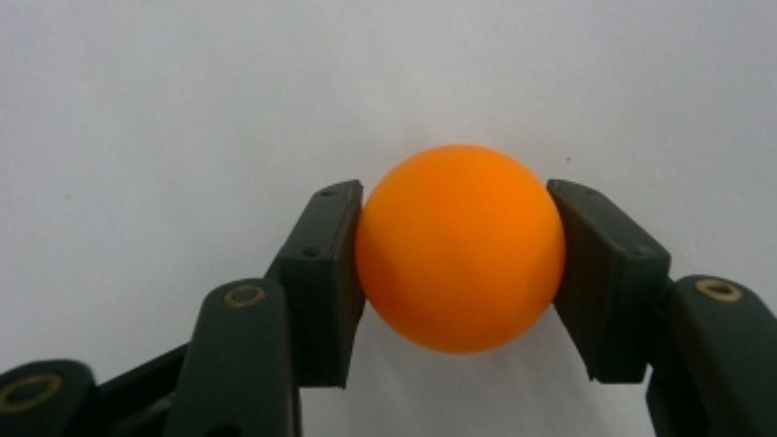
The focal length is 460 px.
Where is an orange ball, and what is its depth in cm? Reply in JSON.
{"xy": [461, 241], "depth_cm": 8.5}
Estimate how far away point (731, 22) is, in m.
0.123
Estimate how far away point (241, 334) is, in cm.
6.4
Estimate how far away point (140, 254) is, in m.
0.131
